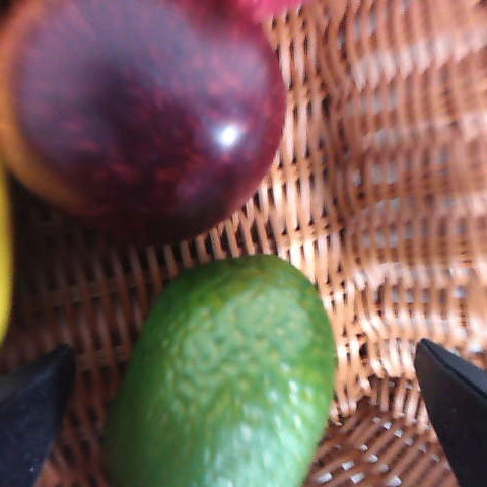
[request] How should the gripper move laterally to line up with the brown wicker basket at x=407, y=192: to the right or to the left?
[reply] Right.
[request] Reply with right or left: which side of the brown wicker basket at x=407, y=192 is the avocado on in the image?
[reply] Left.
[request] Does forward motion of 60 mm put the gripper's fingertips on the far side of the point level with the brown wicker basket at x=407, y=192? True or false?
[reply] True.
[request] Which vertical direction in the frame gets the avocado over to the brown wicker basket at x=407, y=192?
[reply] Up.
